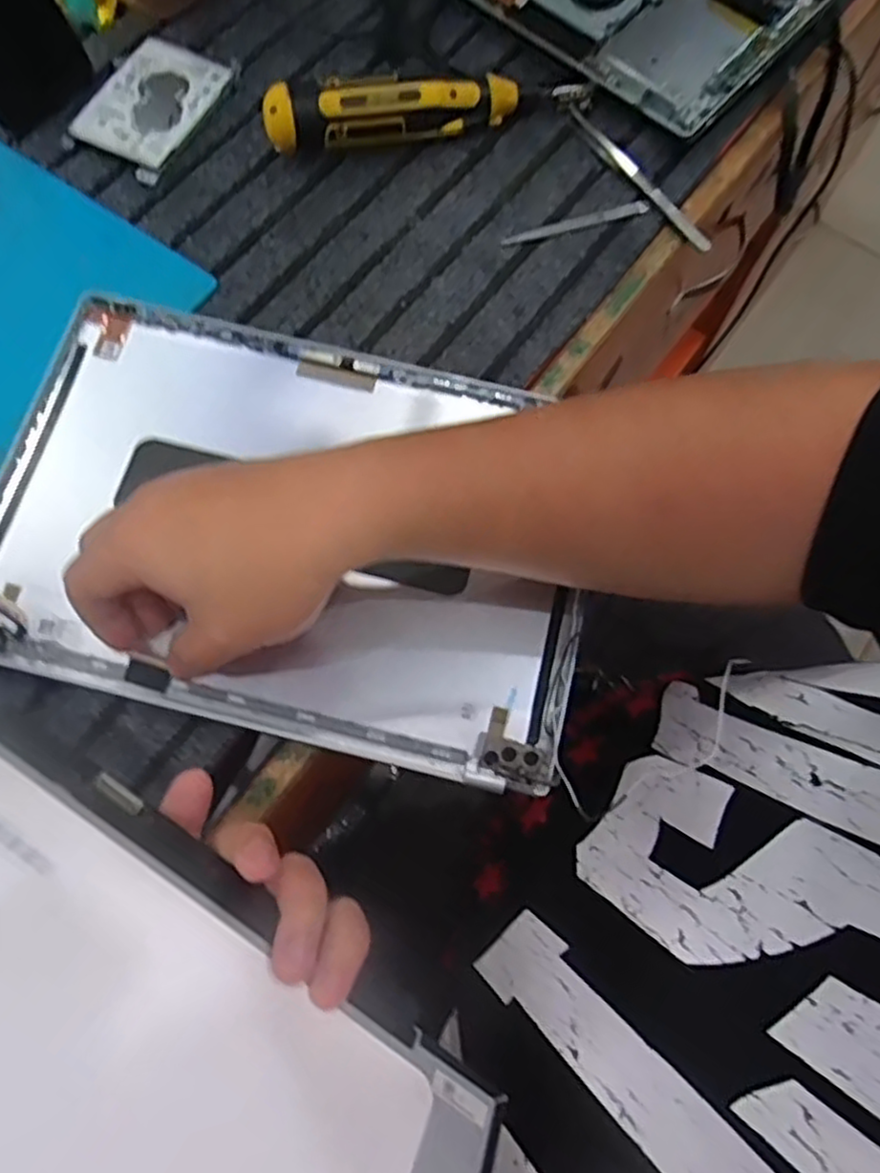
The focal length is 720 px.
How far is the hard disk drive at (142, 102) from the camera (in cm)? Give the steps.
Edge pixels: (230, 65), (140, 182)
True size across the line of sight ≈ 9.4 cm
Size in pixels = √((230 - 140)² + (182 - 65)²) = 148 px
Depth = focal length × true size / size in pixels = 720 × 9.4 / 148 = 45.7 cm
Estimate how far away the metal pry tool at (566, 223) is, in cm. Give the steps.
Edge pixels: (501, 245), (649, 205)
True size across the line of sight ≈ 9.7 cm
Size in pixels = √((649 - 501)² + (245 - 205)²) = 153 px
Depth = focal length × true size / size in pixels = 720 × 9.7 / 153 = 45.6 cm
